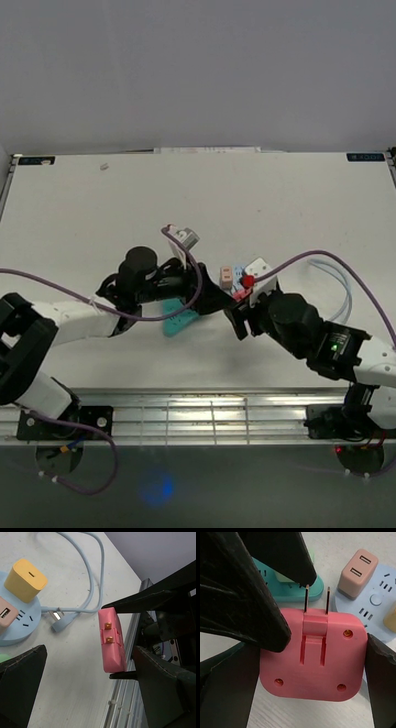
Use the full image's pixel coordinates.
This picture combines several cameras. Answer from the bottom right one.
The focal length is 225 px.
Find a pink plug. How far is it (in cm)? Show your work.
Position in the image: (313, 651)
Opposite edges: (309, 699), (317, 608)
Apparent span = √((317 − 309)² + (699 − 608)²) = 91 px
Actual span ≈ 5.8 cm
Distance from the camera = focal length × actual span / apparent span = 225 × 5.8 / 91 = 14.3 cm
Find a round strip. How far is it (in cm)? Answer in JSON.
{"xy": [354, 604], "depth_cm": 26.5}
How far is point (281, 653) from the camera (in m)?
0.134
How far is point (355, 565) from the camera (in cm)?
23.0
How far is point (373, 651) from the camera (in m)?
0.121
